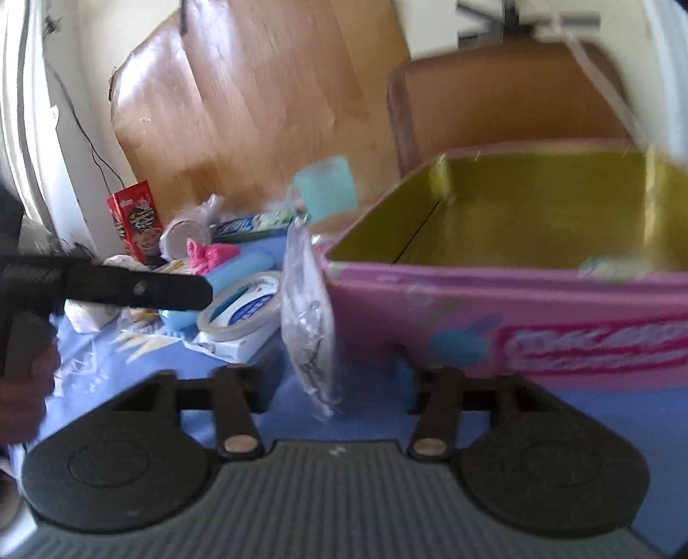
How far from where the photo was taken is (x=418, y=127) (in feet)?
1.27

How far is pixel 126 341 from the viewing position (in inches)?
12.16

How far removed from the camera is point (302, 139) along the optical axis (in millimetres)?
488

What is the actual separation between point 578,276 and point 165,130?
2.414 ft

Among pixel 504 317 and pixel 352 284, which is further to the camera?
pixel 352 284

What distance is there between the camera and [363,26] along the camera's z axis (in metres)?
0.35

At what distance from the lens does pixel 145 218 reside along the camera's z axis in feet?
1.96

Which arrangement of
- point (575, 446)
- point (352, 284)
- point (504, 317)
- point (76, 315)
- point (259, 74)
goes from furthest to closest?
point (259, 74)
point (76, 315)
point (352, 284)
point (504, 317)
point (575, 446)

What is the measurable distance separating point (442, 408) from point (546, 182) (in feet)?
1.17

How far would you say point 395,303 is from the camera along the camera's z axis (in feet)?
0.47

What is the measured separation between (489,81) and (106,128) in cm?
90.1

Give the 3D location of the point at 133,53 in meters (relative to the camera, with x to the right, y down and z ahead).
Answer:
(-0.460, -0.511, 0.490)

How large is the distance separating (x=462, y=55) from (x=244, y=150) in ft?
1.31

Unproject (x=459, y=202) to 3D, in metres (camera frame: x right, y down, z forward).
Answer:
(0.150, -0.089, 0.359)

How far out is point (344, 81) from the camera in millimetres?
412

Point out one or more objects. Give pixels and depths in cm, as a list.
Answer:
- tin (516, 301): 11.0 cm

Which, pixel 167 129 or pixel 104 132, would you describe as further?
pixel 104 132

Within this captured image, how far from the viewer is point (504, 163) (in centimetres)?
32.4
